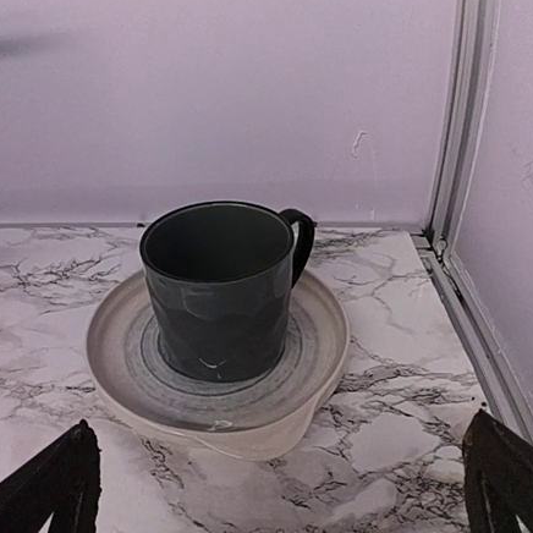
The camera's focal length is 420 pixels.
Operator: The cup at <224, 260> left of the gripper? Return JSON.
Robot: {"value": true}
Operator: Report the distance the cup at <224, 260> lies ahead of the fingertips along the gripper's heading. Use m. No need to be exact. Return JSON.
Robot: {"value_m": 0.19}
